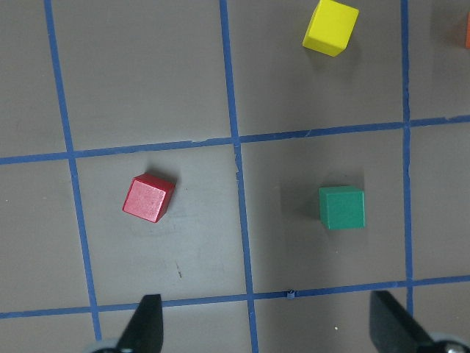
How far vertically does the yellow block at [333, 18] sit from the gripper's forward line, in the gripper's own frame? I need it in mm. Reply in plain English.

In the gripper's frame, the yellow block at [333, 18]'s up/down displacement from the approach line is 220 mm up.

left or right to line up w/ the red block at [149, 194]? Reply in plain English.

To bring the tool in line with the red block at [149, 194], nudge it left.

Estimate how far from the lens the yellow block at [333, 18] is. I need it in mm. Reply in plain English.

The yellow block at [333, 18] has a depth from the camera of 404 mm.

